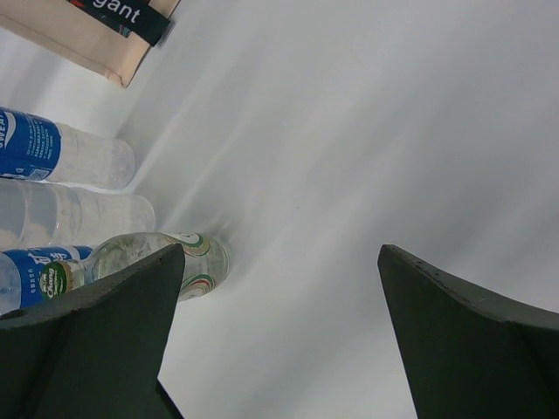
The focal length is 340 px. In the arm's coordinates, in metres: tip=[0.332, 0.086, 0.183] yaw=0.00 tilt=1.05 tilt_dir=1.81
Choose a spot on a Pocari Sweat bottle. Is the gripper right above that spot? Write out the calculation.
Pocari Sweat bottle: at (22, 265)
Where the gripper would land: (357, 250)
Gap right in the picture ≈ -0.213 m
Gap up in the picture ≈ -0.010 m
Picture right, in the arm's axes = (cos(yaw), sin(yaw)) = (cos(0.00), sin(0.00)) = (1.000, 0.000)
Picture up, in the arm's axes = (-sin(yaw), cos(yaw)) = (0.000, 1.000)
Move = gap right × picture right + gap up × picture up = -0.213 × (1.000, 0.000) + (-0.010) × (0.000, 1.000) = (-0.213, -0.010) m
Target = tip + move = (0.332, 0.086) + (-0.213, -0.010) = (0.119, 0.076) m
Distance to move = √((-0.213)² + (-0.010)²) = 0.213 m
Lined up (within 0.02 m)? 0.213 ≥ 0.02, so no
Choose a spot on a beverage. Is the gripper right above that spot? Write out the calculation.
Beverage: at (41, 148)
Where the gripper would land: (357, 250)
Gap right in the picture ≈ -0.277 m
Gap up in the picture ≈ 0.099 m
Picture right, in the arm's axes = (cos(yaw), sin(yaw)) = (cos(0.00), sin(0.00)) = (1.000, 0.000)
Picture up, in the arm's axes = (-sin(yaw), cos(yaw)) = (0.000, 1.000)
Move = gap right × picture right + gap up × picture up = -0.277 × (1.000, 0.000) + 0.099 × (0.000, 1.000) = (-0.277, 0.099) m
Target = tip + move = (0.332, 0.086) + (-0.277, 0.099) = (0.055, 0.185) m
Distance to move = √((-0.277)² + 0.099²) = 0.294 m
Lined up (within 0.02 m)? 0.294 ≥ 0.02, so no
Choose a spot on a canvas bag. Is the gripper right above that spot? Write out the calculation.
Canvas bag: at (53, 24)
Where the gripper would land: (357, 250)
Gap right in the picture ≈ -0.298 m
Gap up in the picture ≈ 0.244 m
Picture right, in the arm's axes = (cos(yaw), sin(yaw)) = (cos(0.00), sin(0.00)) = (1.000, 0.000)
Picture up, in the arm's axes = (-sin(yaw), cos(yaw)) = (0.000, 1.000)
Move = gap right × picture right + gap up × picture up = -0.298 × (1.000, 0.000) + 0.244 × (0.000, 1.000) = (-0.298, 0.244) m
Target = tip + move = (0.332, 0.086) + (-0.298, 0.244) = (0.034, 0.330) m
Distance to move = √((-0.298)² + 0.244²) = 0.385 m
Lined up (within 0.02 m)? 0.385 ≥ 0.02, so no
